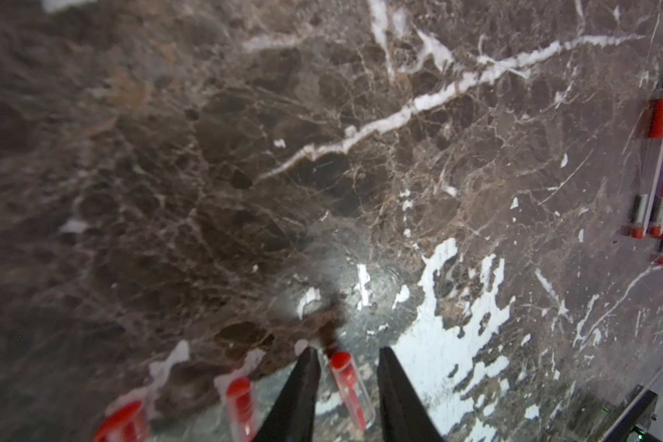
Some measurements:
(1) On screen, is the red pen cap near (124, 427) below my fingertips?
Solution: yes
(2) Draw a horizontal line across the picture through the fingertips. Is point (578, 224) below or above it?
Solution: above
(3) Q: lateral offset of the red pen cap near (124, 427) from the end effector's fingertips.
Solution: 6.5 cm to the left
